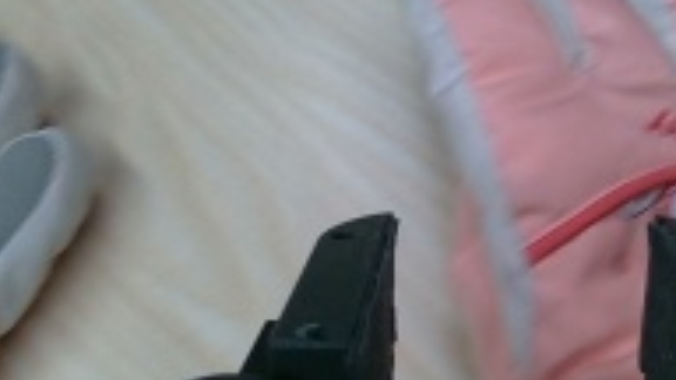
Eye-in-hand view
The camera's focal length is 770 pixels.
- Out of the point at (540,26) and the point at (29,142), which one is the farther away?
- The point at (29,142).
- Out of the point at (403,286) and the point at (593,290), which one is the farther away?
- The point at (403,286).
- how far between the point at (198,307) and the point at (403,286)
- 5.4 cm.
